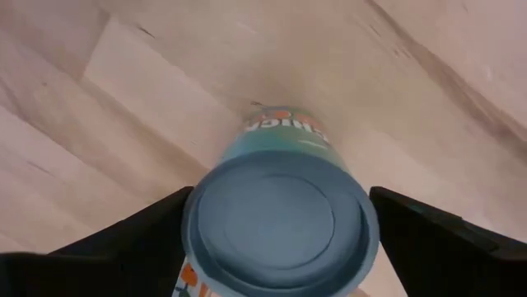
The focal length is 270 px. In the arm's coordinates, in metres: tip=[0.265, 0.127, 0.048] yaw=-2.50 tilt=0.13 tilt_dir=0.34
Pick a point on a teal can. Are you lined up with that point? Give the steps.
Teal can: at (284, 218)
Spot straight below the gripper: (287, 195)
Error right in the picture ≈ 0.000 m
Error up in the picture ≈ 0.001 m
Picture right, in the arm's axes = (cos(yaw), sin(yaw)) = (cos(-2.50), sin(-2.50)) = (-0.801, -0.598)
Picture up, in the arm's axes = (-sin(yaw), cos(yaw)) = (0.598, -0.801)
Move = error right · picture right + error up · picture up = 0.000 · (-0.801, -0.598) + 0.001 · (0.598, -0.801) = (0.001, -0.001) m
Goal = tip + move = (0.265, 0.127) + (0.001, -0.001) = (0.266, 0.126) m
Length of the move = √(0.001² + (-0.001)²) = 0.001 m
Lined up (within 0.02 m)? 0.001 < 0.02, so yes
